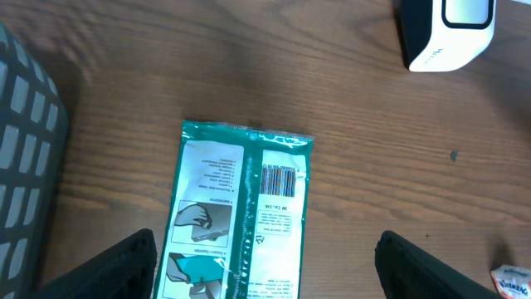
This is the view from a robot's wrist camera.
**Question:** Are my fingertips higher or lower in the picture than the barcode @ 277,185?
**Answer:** Lower.

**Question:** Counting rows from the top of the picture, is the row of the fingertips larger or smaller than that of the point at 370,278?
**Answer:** Smaller.

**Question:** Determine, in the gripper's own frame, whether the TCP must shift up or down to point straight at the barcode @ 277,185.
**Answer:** Down.

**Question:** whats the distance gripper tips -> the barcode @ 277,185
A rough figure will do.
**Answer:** 18cm.

